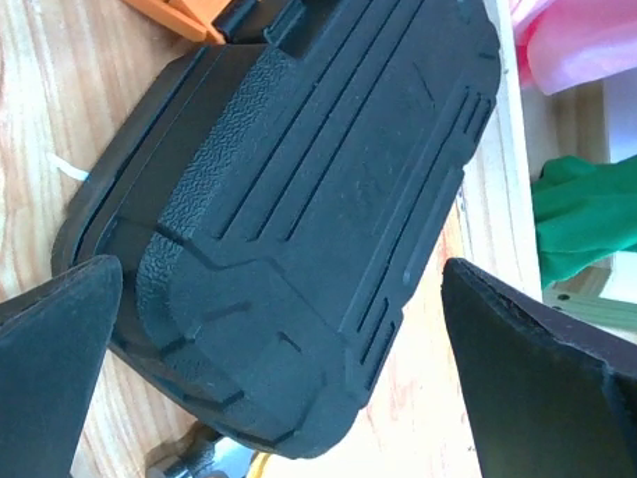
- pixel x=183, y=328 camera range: 0.16 meters
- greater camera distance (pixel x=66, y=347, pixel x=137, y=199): Pixel x=137, y=199
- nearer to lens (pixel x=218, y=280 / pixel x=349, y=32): Pixel x=218, y=280
